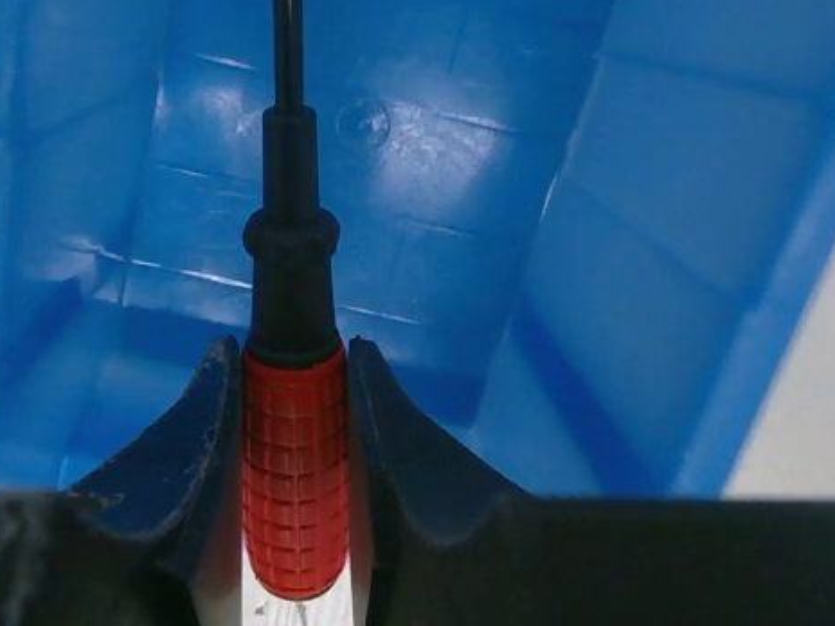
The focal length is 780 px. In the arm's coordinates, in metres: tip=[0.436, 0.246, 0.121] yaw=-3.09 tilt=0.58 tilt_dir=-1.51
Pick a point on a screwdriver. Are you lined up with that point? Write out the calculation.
Screwdriver: at (294, 348)
Where the gripper would land: (302, 353)
Offset right in the picture ≈ -0.001 m
Offset up in the picture ≈ 0.009 m
Picture right, in the arm's axes = (cos(yaw), sin(yaw)) = (cos(-3.09), sin(-3.09)) = (-0.999, -0.052)
Picture up, in the arm's axes = (-sin(yaw), cos(yaw)) = (0.052, -0.999)
Move = offset right × picture right + offset up × picture up = -0.001 × (-0.999, -0.052) + 0.009 × (0.052, -0.999) = (0.001, -0.009) m
New position = tip + move = (0.436, 0.246) + (0.001, -0.009) = (0.437, 0.237) m
Distance to move = √(0.001² + (-0.009)²) = 0.009 m
Lined up (within 0.02 m)? 0.009 < 0.02, so yes
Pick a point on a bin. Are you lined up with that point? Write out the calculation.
Bin: at (628, 2)
Where the gripper would land: (302, 353)
Offset right in the picture ≈ 0.090 m
Offset up in the picture ≈ 0.065 m
Picture right, in the arm's axes = (cos(yaw), sin(yaw)) = (cos(-3.09), sin(-3.09)) = (-0.999, -0.052)
Picture up, in the arm's axes = (-sin(yaw), cos(yaw)) = (0.052, -0.999)
Move = offset right × picture right + offset up × picture up = 0.090 × (-0.999, -0.052) + 0.065 × (0.052, -0.999) = (-0.087, -0.070) m
New position = tip + move = (0.436, 0.246) + (-0.087, -0.070) = (0.349, 0.176) m
Distance to move = √((-0.087)² + (-0.070)²) = 0.112 m
Lined up (within 0.02 m)? 0.112 ≥ 0.02, so no
